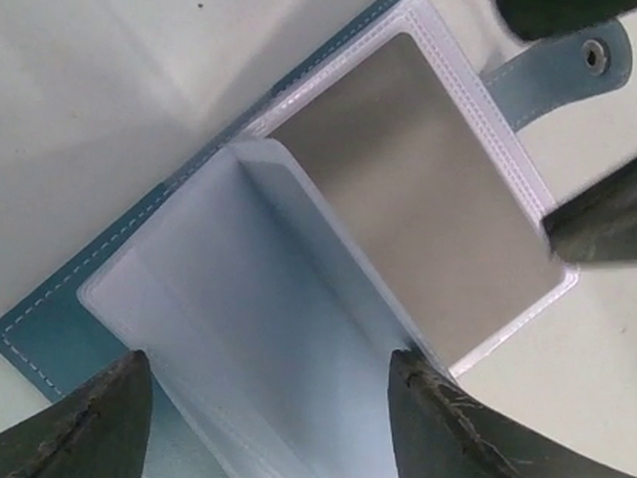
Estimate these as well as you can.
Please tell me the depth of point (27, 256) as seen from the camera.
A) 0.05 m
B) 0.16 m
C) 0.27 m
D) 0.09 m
B
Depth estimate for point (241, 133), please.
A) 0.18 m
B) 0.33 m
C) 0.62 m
A
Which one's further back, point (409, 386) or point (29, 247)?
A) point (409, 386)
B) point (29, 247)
B
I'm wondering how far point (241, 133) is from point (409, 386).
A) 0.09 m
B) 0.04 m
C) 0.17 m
A
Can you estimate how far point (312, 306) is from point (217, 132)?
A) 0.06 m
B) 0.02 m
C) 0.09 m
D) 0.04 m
A
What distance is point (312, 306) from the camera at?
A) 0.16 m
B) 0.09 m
A
